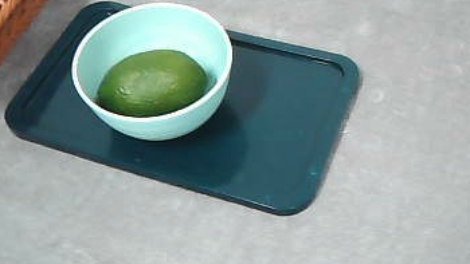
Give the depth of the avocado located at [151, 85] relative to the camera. 44.5 cm
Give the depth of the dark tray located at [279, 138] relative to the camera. 48.0 cm
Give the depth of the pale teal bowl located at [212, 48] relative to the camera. 47.4 cm
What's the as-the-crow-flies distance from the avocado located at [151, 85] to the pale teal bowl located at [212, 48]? 6.1 cm
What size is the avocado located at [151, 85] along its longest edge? 8.3 cm
